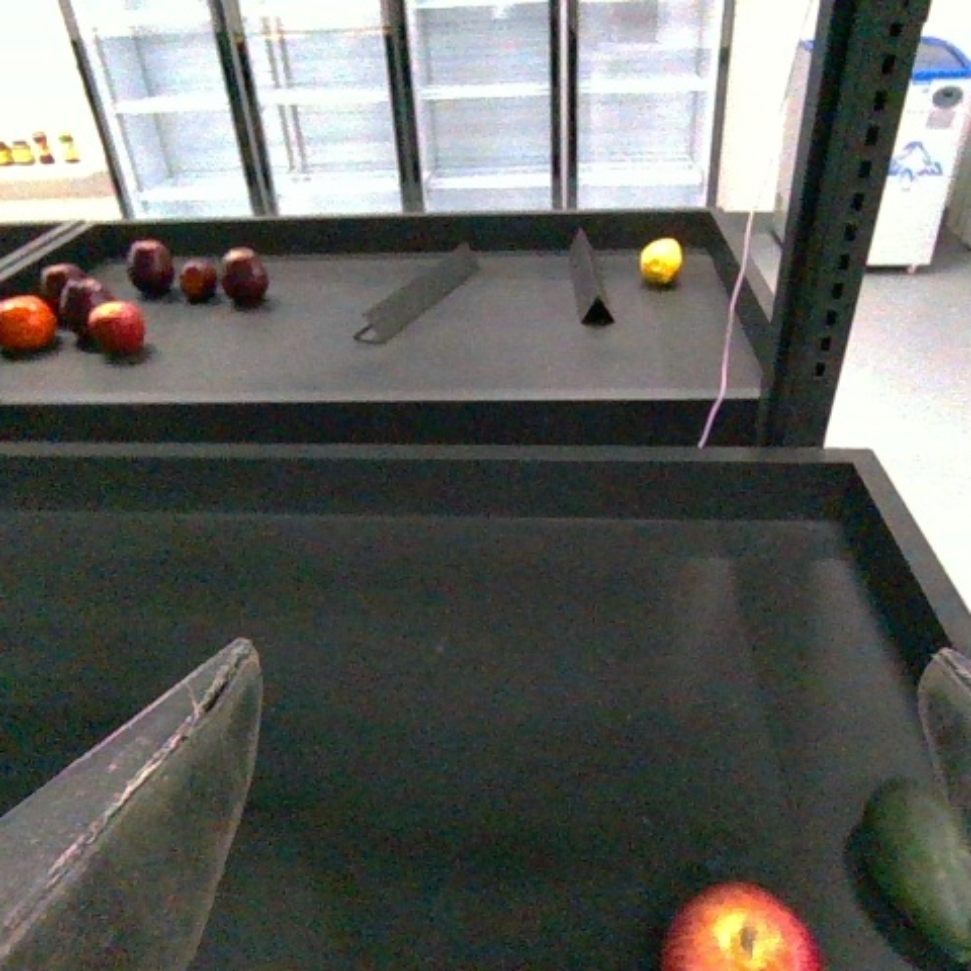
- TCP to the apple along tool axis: 16.3 cm
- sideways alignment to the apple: Right: 10.1 cm
